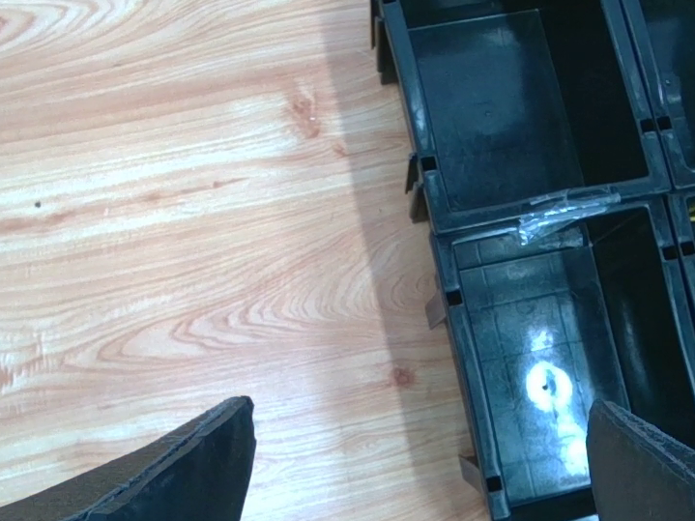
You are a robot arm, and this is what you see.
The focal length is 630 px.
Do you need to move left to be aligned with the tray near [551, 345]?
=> No
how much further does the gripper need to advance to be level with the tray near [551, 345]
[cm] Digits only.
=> 15.9
